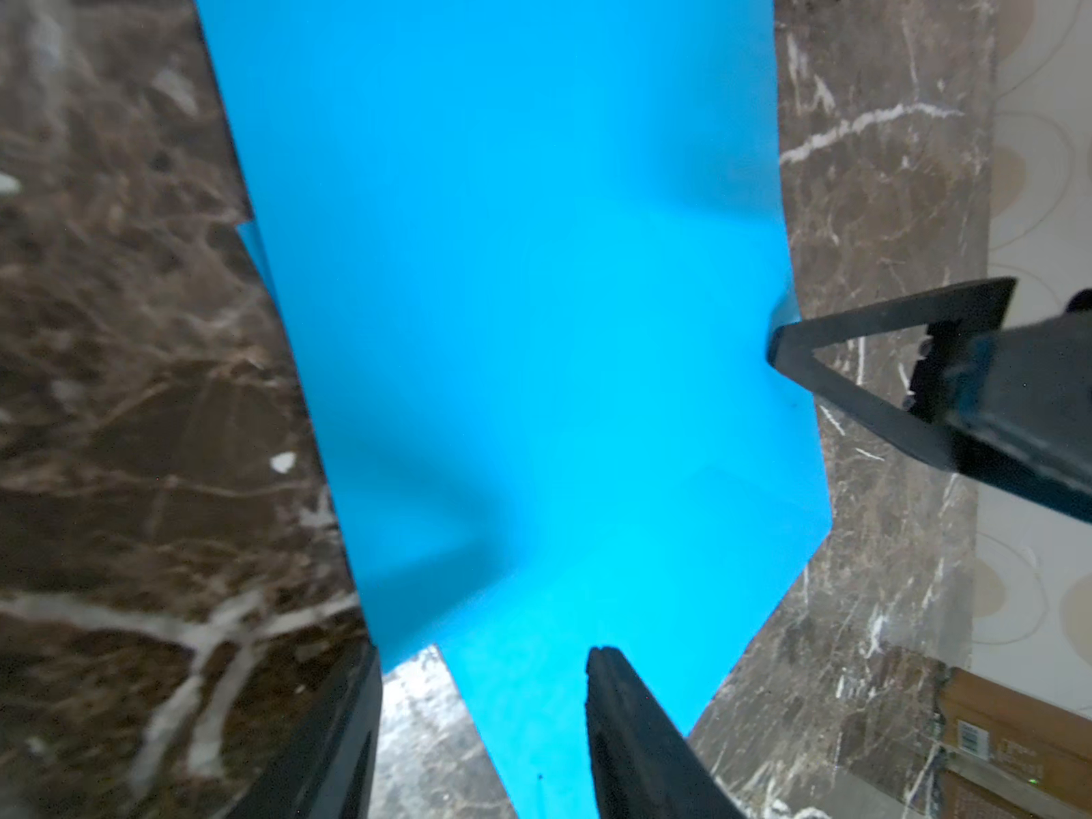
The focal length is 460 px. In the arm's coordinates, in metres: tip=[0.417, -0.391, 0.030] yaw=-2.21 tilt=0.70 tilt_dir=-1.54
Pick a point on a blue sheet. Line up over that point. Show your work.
Blue sheet: pixel (511, 166)
Spot straight below the gripper: (444, 634)
Gap right in the image ~ 0.017 m
Gap up in the image ~ 0.103 m
Image right, in the arm's axes = (cos(yaw), sin(yaw)) = (cos(-2.21), sin(-2.21)) = (-0.597, -0.803)
Image up, in the arm's axes = (-sin(yaw), cos(yaw)) = (0.803, -0.597)
Move = gap right * image right + gap up * image up = 0.017 * (-0.597, -0.803) + 0.103 * (0.803, -0.597) = (0.073, -0.075) m
Goal = tip + move = (0.417, -0.391) + (0.073, -0.075) = (0.490, -0.466) m
Distance to move = sqrt(0.073**2 + (-0.075)**2) = 0.105 m
Lined up already (within 0.02 m)? 0.105 >= 0.02, so no
